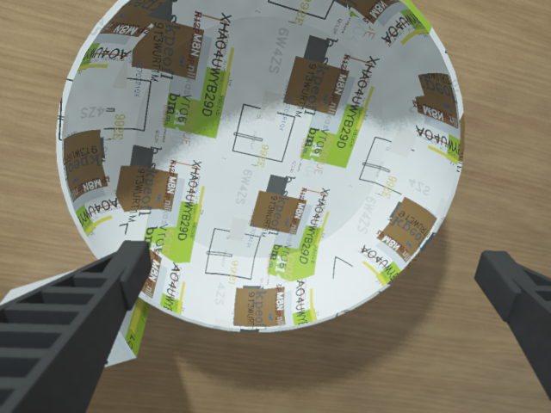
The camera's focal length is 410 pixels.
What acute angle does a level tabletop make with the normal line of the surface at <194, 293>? roughly 25 deg
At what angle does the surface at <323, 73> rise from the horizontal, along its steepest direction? roughly 0 deg
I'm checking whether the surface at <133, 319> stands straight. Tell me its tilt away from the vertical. roughly 0 deg
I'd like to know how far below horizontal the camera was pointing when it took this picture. roughly 64 deg
